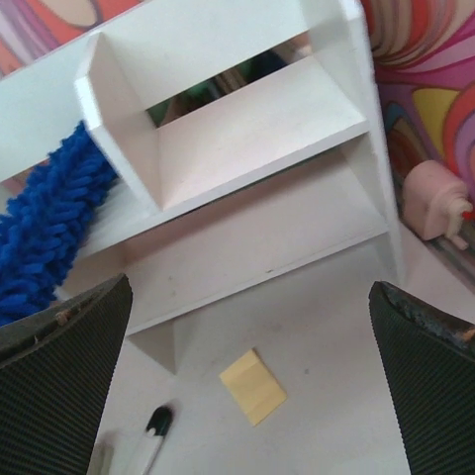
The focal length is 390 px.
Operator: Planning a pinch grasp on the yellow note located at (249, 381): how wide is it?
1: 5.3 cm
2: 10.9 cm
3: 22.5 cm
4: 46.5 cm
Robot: 1: 5.3 cm
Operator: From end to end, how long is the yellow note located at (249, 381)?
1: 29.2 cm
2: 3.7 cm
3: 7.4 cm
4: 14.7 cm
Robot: 3: 7.4 cm
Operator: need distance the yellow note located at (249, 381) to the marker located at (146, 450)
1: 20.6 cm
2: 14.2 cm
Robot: 2: 14.2 cm
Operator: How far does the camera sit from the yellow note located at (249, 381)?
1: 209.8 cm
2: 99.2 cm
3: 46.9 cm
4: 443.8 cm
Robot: 3: 46.9 cm
